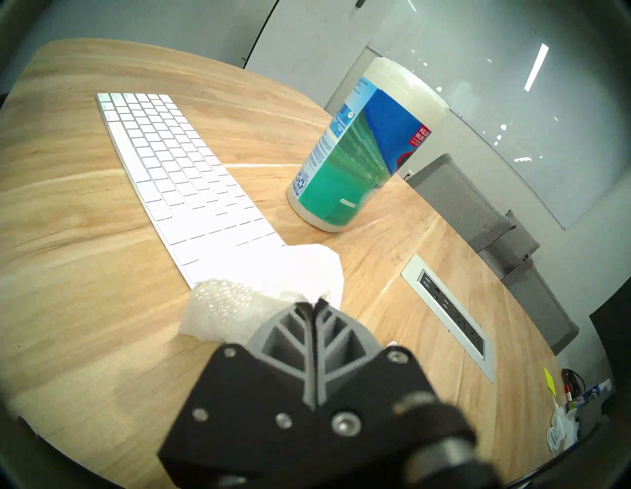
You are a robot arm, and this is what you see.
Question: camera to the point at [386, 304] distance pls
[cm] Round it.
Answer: about 32 cm

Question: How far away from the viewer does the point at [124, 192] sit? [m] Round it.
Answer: about 0.20 m

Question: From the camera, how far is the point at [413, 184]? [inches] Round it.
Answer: about 43 in

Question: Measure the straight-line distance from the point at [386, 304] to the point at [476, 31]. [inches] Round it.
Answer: about 115 in

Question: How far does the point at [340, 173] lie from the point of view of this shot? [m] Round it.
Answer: about 0.29 m

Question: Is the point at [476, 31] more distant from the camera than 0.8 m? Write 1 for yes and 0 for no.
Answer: 1

